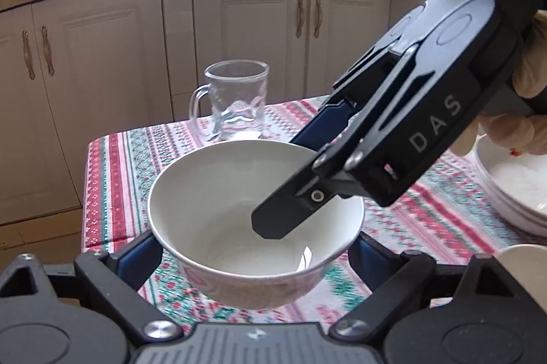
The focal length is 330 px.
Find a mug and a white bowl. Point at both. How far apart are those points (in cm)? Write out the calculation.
Mug: at (237, 84), depth ~ 36.6 cm
White bowl: at (202, 201), depth ~ 18.5 cm
Offset in the image plane ~ 10.8 cm
Depth offset = 36.6 - 18.5 = 18.1 cm
Distance = sqrt(offset in the image plane**2 + depth offset**2) = sqrt(10.8**2 + 18.1**2) = 21.1 cm
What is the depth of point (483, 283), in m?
0.07
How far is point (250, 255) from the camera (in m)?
0.18
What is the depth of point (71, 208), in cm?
96.5
